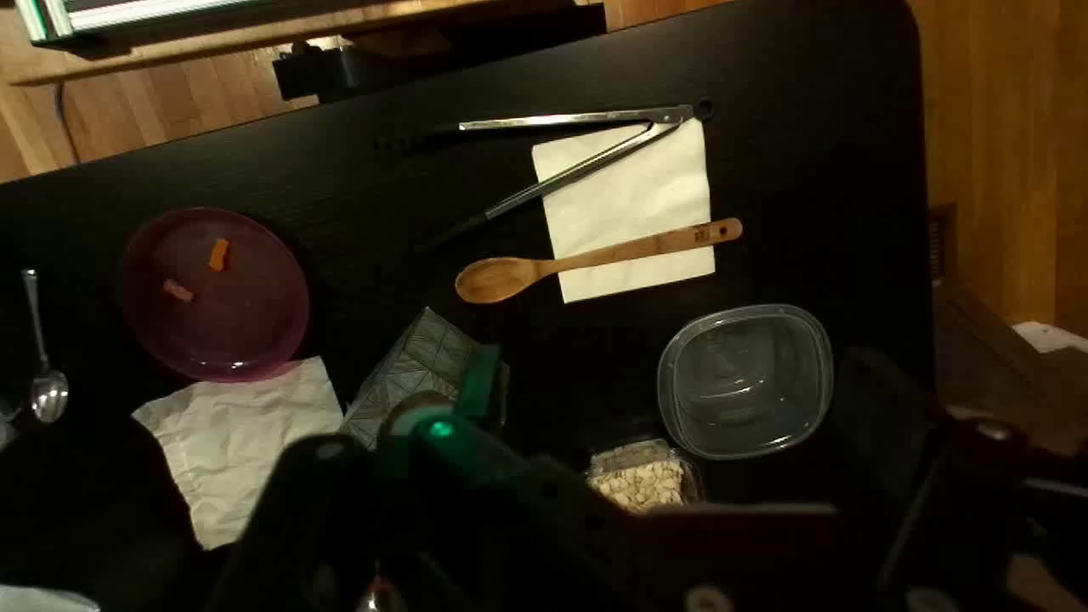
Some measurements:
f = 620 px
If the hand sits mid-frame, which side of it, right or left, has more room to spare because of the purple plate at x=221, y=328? right
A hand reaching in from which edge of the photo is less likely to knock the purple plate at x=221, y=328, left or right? right
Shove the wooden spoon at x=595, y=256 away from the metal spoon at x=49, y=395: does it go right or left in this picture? right
